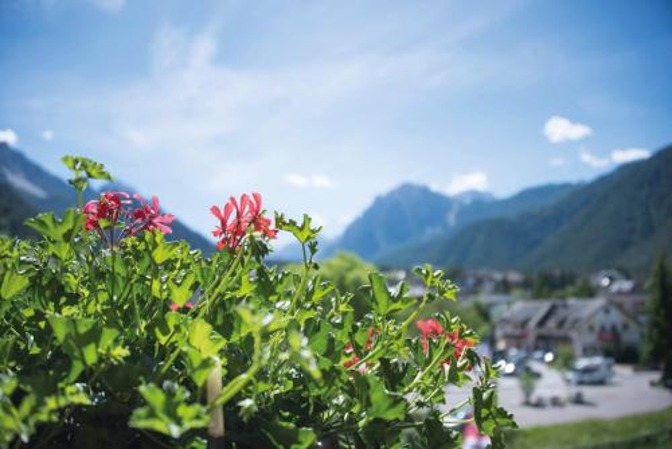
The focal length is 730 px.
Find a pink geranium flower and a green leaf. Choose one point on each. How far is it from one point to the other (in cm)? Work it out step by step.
Pink geranium flower: at (241, 221), depth ≈ 65.7 cm
Green leaf: at (168, 410), depth ≈ 63.6 cm
Gap across the image ≈ 17.7 cm
Depth gap = 65.7 − 63.6 = 2.1 cm
Straight-line distance = √(gap across the image² + depth gap²) = √(17.7² + 2.1²) = 17.8 cm
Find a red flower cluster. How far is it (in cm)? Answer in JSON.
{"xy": [124, 217], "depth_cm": 66.6}
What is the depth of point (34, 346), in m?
0.649
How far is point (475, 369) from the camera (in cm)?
65.8
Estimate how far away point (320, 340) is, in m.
0.650
